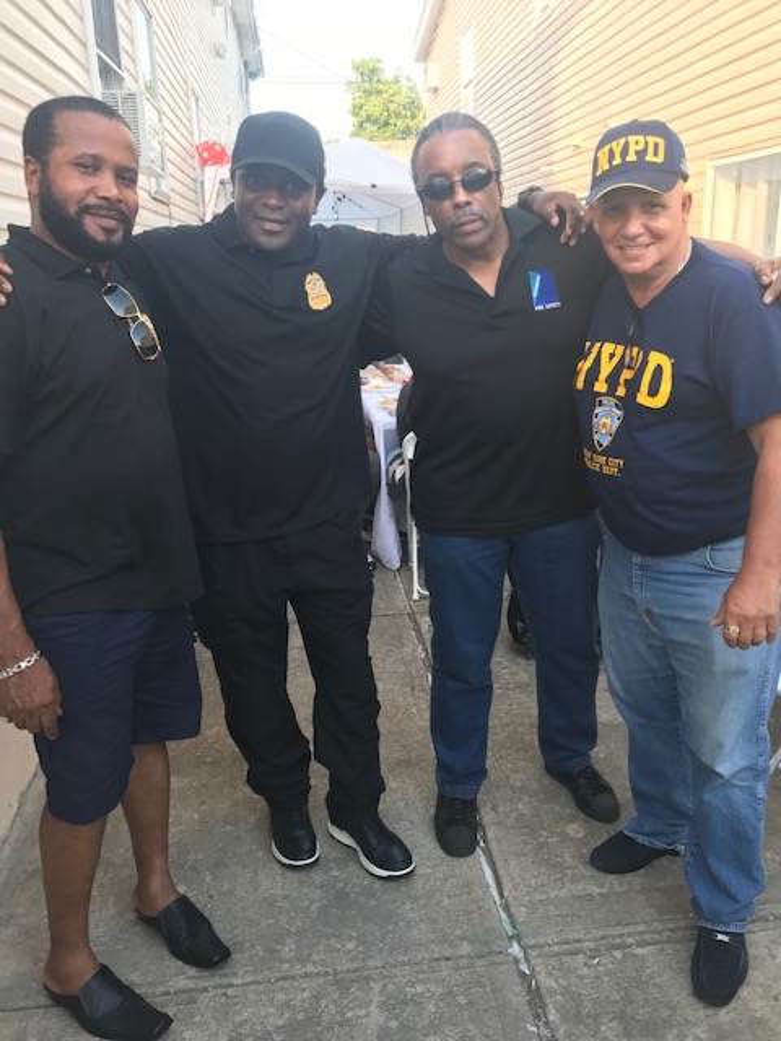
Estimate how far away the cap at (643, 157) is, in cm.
143.0
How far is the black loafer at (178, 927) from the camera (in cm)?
194.9
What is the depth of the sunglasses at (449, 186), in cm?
158.5
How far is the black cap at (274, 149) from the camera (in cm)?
160.0
